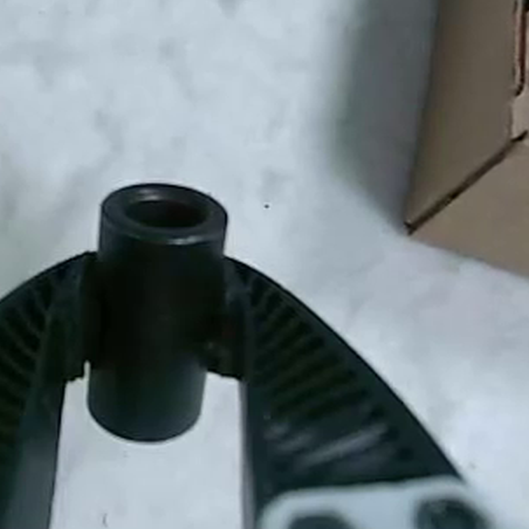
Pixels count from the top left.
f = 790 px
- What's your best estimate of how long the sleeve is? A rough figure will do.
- 4 cm.
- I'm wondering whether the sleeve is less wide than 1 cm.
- No.
